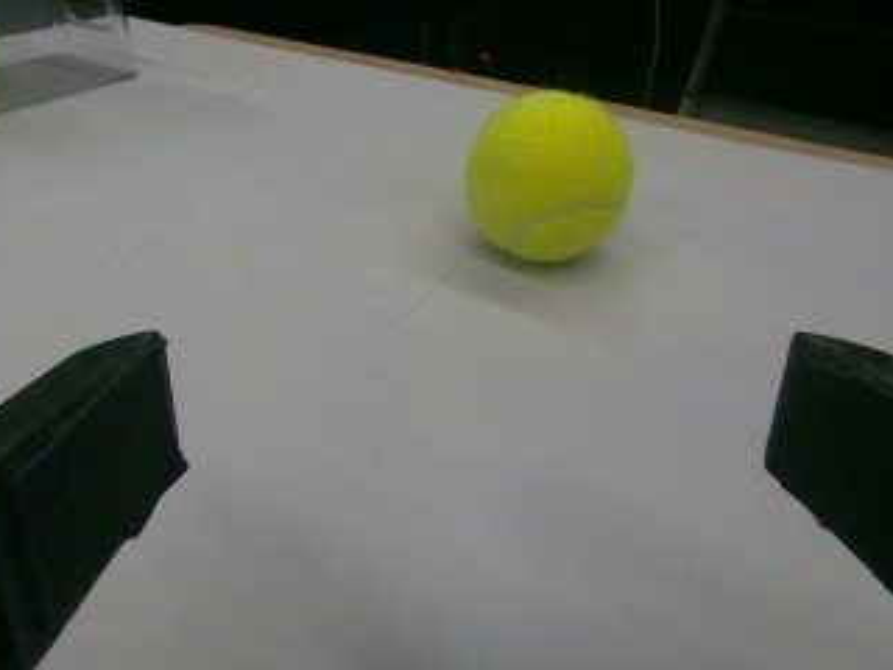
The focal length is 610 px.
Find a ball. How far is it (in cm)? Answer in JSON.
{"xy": [551, 163], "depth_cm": 21.5}
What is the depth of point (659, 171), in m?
0.34
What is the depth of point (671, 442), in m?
0.18
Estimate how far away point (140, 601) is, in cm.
13.6
